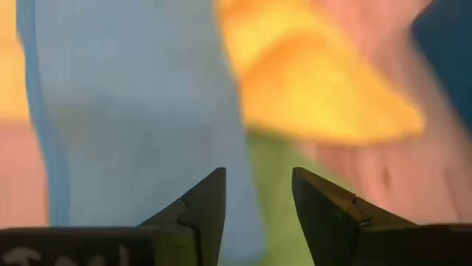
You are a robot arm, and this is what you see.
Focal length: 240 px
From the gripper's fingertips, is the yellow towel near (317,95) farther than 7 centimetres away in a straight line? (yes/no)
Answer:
Yes
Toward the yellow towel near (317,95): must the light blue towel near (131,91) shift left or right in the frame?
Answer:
right
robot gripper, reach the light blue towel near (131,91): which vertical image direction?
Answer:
up
